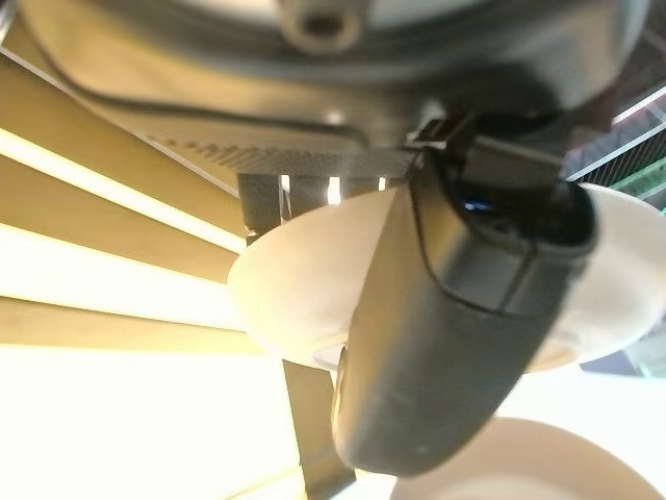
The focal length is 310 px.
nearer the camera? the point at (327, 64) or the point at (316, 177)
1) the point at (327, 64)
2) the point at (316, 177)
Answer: 1)
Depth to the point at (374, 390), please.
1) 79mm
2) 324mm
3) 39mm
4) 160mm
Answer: 1)
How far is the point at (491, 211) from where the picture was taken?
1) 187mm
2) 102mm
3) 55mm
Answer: 3)
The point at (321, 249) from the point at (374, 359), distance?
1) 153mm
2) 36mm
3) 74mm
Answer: 2)
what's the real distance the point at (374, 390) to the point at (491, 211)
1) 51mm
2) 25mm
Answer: 1)
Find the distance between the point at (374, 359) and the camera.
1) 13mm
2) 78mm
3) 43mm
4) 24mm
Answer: 2)
